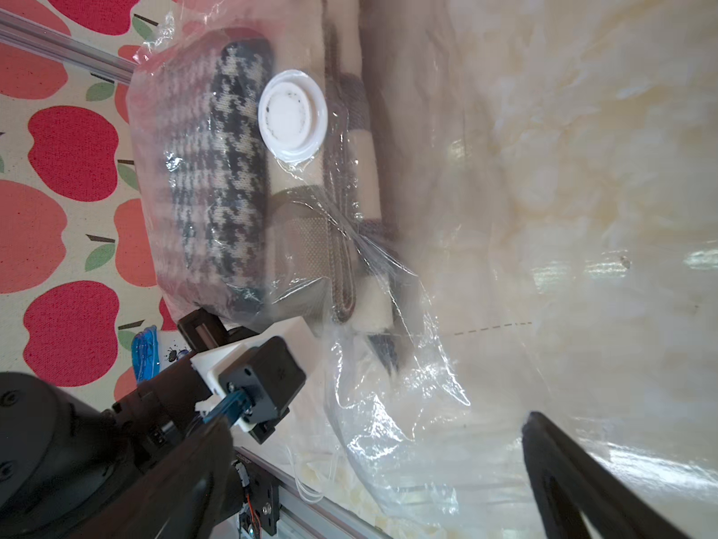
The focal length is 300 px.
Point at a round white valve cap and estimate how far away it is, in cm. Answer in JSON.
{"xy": [292, 107], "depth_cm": 19.1}
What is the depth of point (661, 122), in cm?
16.7
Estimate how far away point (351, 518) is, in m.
0.326
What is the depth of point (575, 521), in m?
0.079
